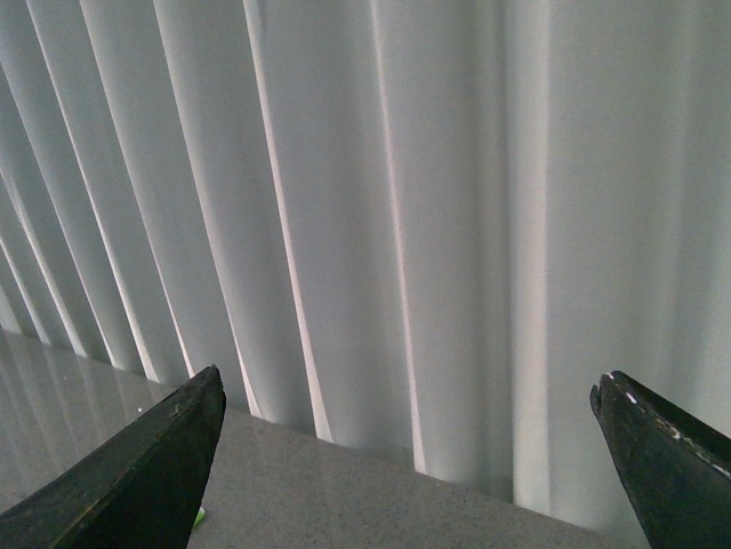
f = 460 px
**At what distance from the camera does the spot at x=459, y=55 appear? Use centimeters.**
Estimated at 41.3 cm.

**Tell me the distance from the viewpoint to the spot at x=61, y=96. Use centimeters.**
70.0 cm, roughly.

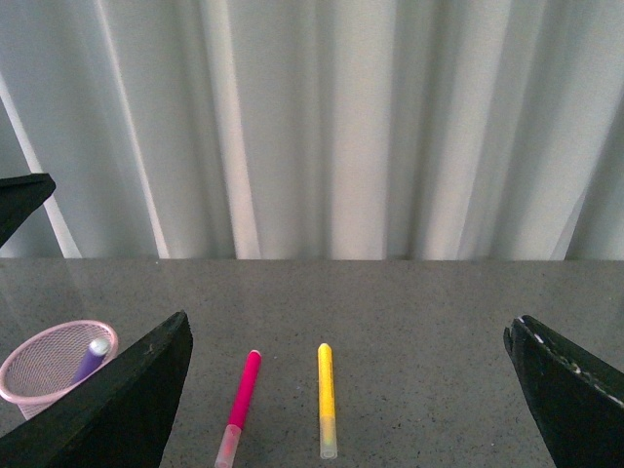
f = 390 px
**At what distance from the camera does the spot at x=575, y=219 appear? Use centimeters.**
Estimated at 60.7 cm.

**Tell me the distance from the viewpoint to the spot at x=370, y=213. Use centimeters.**
61.7 cm, roughly.

